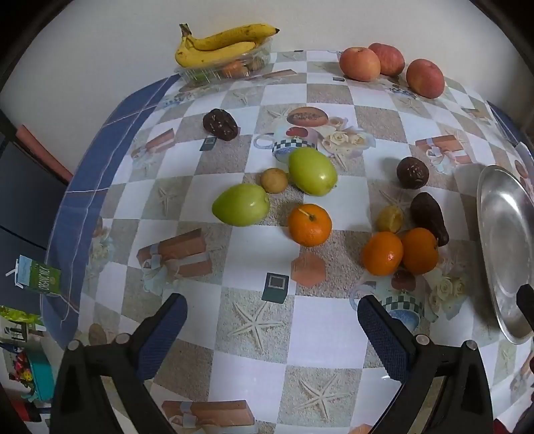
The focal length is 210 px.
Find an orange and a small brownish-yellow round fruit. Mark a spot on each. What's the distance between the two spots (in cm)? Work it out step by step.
Orange: at (308, 222), depth ~ 16.0 cm
Small brownish-yellow round fruit: at (273, 180), depth ~ 19.0 cm
Offset across the image ~ 5.0 cm
Depth offset = 19.0 - 16.0 = 3.0 cm
Straight-line distance = sqrt(offset across the image**2 + depth offset**2) = sqrt(5.0**2 + 3.0**2) = 5.8 cm
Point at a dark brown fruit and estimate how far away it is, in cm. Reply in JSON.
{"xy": [412, 172], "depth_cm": 16.1}
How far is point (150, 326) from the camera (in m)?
0.070
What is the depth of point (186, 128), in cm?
27.2
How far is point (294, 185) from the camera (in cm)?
20.6
